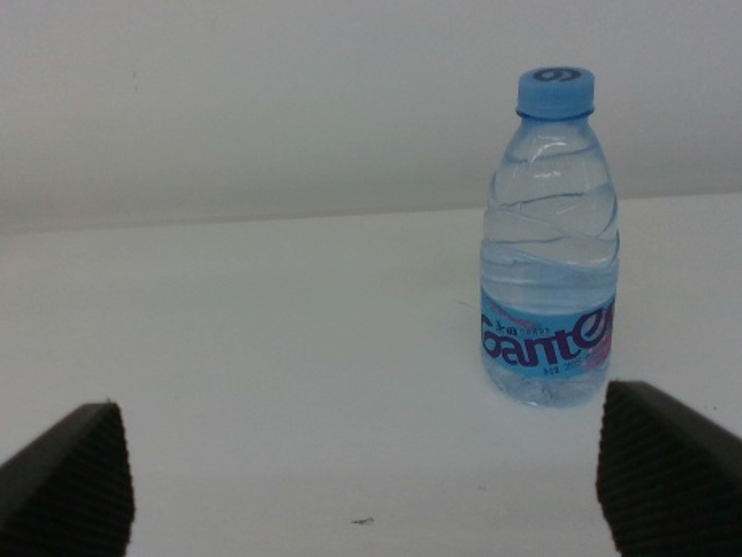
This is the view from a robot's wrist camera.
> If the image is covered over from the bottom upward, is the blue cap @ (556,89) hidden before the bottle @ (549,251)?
no
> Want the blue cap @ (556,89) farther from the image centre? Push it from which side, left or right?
left
